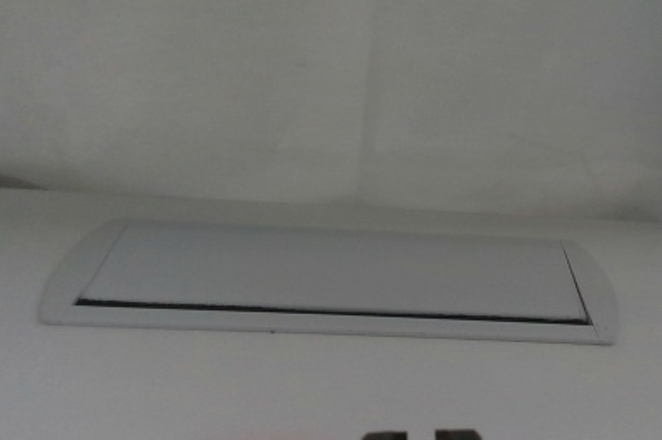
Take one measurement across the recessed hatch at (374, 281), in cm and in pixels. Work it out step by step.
Physical span ≈ 34.3 cm
Endpoints: (56, 271), (610, 290)
Apparent span = √((610 - 56)² + (290 - 271)²) = 554 px
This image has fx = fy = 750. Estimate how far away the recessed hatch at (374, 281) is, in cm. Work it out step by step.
Distance from the camera = focal length × physical span / apparent span = 750 × 34.3 / 554 = 46.4 cm
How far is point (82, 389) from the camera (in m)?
0.369
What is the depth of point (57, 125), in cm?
53.5
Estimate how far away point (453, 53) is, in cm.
51.0
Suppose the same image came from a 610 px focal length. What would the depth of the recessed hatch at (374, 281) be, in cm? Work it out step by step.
Distance from the camera = focal length × physical span / apparent span = 610 × 34.3 / 554 = 37.8 cm
